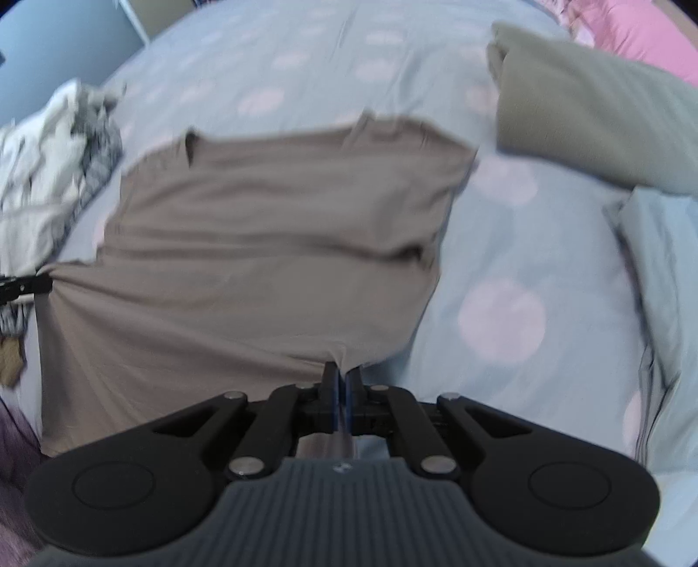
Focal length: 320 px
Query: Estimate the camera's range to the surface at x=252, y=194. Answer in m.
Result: 0.318 m, roughly.
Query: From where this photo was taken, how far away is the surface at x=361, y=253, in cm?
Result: Roughly 26.6 cm from the viewpoint.
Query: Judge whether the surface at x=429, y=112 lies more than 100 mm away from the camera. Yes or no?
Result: yes
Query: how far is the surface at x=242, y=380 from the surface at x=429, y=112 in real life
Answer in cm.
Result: About 34.9 cm apart.
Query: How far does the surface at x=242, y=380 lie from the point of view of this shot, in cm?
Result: Around 19.8 cm.
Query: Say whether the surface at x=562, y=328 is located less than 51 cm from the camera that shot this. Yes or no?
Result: yes
